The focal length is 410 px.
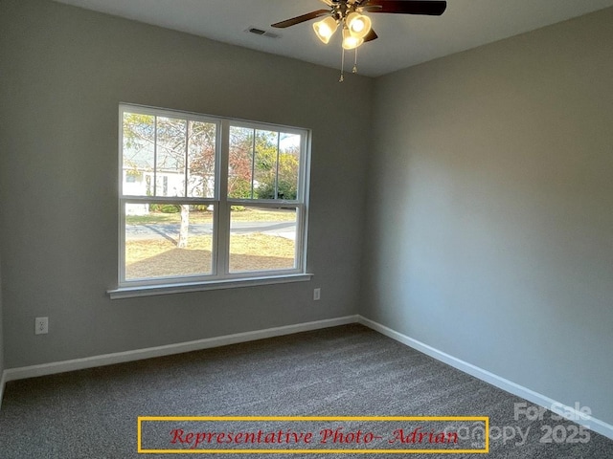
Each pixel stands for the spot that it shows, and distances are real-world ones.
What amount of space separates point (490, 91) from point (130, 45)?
8.83 ft

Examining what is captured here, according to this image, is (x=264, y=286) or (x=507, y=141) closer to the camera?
(x=507, y=141)

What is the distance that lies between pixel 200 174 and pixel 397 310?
2.21 m

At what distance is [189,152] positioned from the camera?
11.1 feet

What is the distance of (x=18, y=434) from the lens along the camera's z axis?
2.21m

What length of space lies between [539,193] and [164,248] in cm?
283

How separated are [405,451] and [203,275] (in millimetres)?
2097

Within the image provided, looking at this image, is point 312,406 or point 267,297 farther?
point 267,297

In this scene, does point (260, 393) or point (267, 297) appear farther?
point (267, 297)

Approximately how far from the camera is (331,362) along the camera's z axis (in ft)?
11.0

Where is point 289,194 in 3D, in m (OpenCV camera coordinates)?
(-0.16, -0.33, 3.95)

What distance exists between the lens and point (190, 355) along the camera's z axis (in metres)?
3.38

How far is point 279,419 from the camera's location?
250cm

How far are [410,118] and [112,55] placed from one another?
8.20 feet

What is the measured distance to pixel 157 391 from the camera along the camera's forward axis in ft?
9.05

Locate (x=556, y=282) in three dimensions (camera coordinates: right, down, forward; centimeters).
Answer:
(166, 35, 275)

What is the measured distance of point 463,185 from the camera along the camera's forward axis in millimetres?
3346

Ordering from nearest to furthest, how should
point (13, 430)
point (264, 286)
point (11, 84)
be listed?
point (13, 430)
point (11, 84)
point (264, 286)

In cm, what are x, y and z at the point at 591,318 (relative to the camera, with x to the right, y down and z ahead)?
(177, 56, 257)

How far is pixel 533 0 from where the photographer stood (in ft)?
7.93

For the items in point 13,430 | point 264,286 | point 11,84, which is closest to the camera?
point 13,430

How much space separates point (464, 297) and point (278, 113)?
2.24 m

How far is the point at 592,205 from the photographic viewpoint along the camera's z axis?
101 inches
